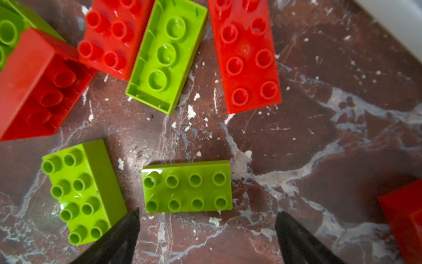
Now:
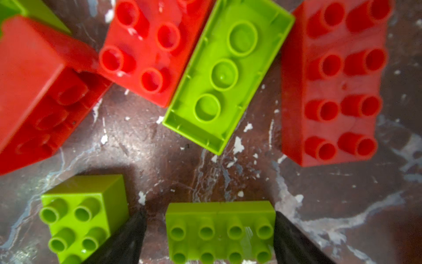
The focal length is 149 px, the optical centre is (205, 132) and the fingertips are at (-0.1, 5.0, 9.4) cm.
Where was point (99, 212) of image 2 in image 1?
[82, 159]
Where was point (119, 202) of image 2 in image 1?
[101, 162]
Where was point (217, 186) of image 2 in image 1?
[178, 148]
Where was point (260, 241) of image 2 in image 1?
[217, 188]
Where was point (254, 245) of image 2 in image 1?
[212, 193]
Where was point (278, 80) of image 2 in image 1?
[214, 57]
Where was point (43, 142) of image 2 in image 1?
[46, 119]
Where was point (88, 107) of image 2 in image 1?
[78, 93]
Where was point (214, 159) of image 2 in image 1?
[173, 125]
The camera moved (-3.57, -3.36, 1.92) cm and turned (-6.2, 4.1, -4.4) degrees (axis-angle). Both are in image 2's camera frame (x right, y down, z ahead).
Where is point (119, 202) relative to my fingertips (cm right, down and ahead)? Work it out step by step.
Same point in image 1: (101, 162)
Lens distortion: small
With the camera's turn undone = (101, 162) rotated by (6.2, -4.1, 4.4) degrees = (84, 138)
Parallax in y = 138 − 202 = -64 px
Pixels from centre = 138 − 132 = 6 px
Depth = (focal length × move down − pixels from centre × move ahead) ÷ parallax = (149 × (-3.36) − 6 × 1.92) ÷ (-64) = (-500.64 − 11.52) ÷ (-64) = -512.16 ÷ (-64) = 8.0 cm
Right of the camera ≈ -4.7 cm
Down from the camera ≈ 3.5 cm
Offset = (right, down, depth) − fingertips = (-4.7, 3.5, 8.0) − (-0.1, 5.0, 9.4) = (-4.6, -1.5, -1.4) cm
If I closed now, would that point be between the fingertips? no
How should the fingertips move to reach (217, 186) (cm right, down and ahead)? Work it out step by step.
Same point in image 1: (178, 148)
Lens distortion: small
With the camera's turn undone = (178, 148) rotated by (6.2, -4.1, 4.4) degrees = (166, 129)
Parallax in y = 129 − 186 = -57 px
Pixels from centre = 129 − 132 = -3 px
Depth = (focal length × move down − pixels from centre × move ahead) ÷ parallax = (149 × (-3.36) − (-3) × 1.92) ÷ (-57) = (-500.64 − (-5.76)) ÷ (-57) = -494.88 ÷ (-57) = 8.7 cm
Right of the camera ≈ 0.7 cm
Down from the camera ≈ 2.9 cm
Offset = (right, down, depth) − fingertips = (0.7, 2.9, 8.7) − (-0.1, 5.0, 9.4) = (0.8, -2.1, -0.7) cm
If I closed now, would that point be between the fingertips? no
